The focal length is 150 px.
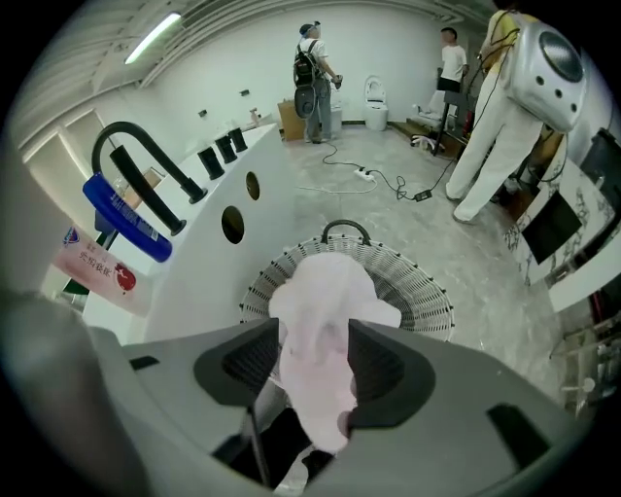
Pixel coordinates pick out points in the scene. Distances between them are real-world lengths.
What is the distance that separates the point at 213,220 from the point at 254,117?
306.3 centimetres

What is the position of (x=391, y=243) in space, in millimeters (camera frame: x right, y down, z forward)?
(483, -30, 810)

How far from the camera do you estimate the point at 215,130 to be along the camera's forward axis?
9.001ft

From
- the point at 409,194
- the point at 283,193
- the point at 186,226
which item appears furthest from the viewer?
the point at 409,194

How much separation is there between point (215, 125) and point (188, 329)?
456.0 cm

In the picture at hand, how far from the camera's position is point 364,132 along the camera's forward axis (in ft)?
7.188

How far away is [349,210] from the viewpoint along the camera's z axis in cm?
102.7

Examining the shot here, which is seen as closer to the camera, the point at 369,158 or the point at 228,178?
the point at 228,178

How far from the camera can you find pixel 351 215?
0.993 meters

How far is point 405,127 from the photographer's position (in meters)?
2.008

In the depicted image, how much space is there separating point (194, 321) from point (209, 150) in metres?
0.413

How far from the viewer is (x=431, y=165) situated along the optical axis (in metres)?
1.298

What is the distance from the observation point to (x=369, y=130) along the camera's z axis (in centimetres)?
225.7

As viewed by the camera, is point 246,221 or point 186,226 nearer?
point 186,226

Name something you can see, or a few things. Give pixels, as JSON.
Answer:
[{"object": "cloth", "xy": [324, 302]}, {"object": "basket", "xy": [428, 292]}]

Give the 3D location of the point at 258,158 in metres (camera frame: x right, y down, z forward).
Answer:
(-0.220, -0.377, 0.538)

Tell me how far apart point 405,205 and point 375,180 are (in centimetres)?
40.9

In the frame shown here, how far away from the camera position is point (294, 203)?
3.758 feet
